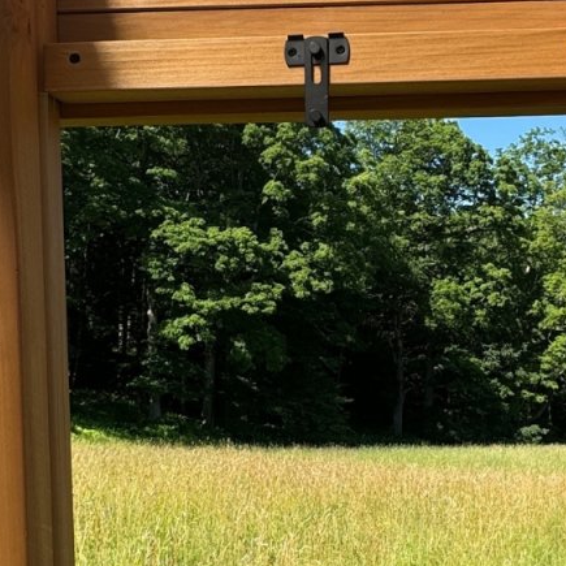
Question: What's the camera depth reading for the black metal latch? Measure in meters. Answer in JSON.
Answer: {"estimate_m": 1.71}

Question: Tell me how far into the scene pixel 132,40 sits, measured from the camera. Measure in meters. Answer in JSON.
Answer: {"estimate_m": 1.73}

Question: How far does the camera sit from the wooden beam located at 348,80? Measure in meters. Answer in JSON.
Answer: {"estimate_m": 1.72}

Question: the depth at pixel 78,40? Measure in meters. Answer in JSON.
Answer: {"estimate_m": 1.76}

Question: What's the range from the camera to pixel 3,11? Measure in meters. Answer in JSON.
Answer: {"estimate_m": 1.68}

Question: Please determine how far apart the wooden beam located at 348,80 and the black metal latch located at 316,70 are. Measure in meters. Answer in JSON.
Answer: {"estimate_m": 0.03}

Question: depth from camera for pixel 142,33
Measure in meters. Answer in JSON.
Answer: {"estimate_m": 1.75}

